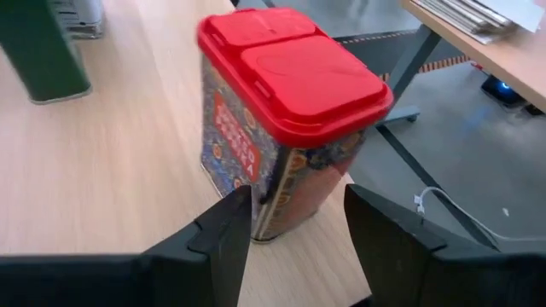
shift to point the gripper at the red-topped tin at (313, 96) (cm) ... right: 0 / up: 4
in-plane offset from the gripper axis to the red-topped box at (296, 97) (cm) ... left: 0 / up: 4
